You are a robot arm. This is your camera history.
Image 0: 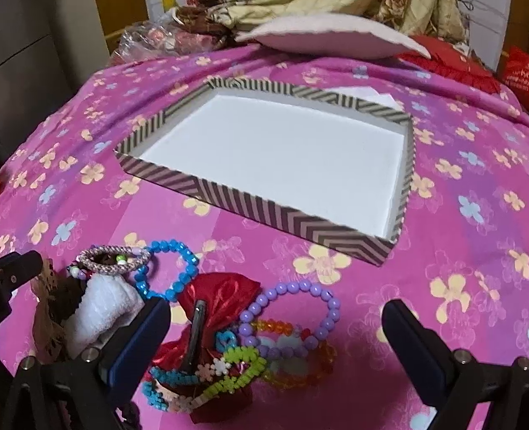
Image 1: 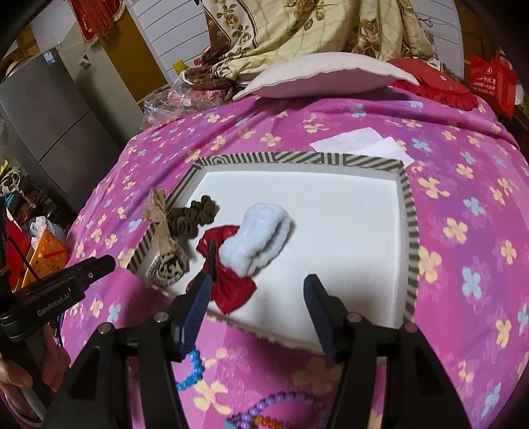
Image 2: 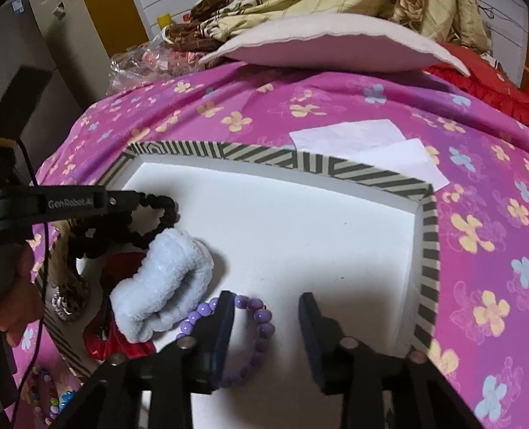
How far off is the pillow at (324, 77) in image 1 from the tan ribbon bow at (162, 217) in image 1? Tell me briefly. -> Roughly 41.4 cm.
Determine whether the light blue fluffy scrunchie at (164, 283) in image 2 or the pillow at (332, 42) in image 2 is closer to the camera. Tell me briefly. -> The light blue fluffy scrunchie is closest.
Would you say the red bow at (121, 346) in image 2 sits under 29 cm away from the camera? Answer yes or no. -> Yes.
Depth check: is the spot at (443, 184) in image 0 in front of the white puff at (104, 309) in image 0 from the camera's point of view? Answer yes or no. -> No.
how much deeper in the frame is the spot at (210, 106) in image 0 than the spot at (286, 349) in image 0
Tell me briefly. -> Close to 23.4 cm.
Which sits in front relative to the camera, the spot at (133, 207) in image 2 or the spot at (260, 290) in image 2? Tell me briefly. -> the spot at (260, 290) in image 2
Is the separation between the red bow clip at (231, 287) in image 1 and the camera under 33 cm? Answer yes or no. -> Yes.
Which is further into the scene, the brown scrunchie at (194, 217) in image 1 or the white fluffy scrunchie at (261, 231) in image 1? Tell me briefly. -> The brown scrunchie is further away.
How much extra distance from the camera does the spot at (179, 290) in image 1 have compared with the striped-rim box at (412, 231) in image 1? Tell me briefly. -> Roughly 8.0 cm.
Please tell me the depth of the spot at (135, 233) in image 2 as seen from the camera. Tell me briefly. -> Estimated at 18.6 cm.
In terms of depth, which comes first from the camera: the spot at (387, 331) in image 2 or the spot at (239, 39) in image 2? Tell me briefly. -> The spot at (387, 331) in image 2 is closest.
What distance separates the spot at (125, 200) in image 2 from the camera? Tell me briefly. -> It's about 17.5 cm away.
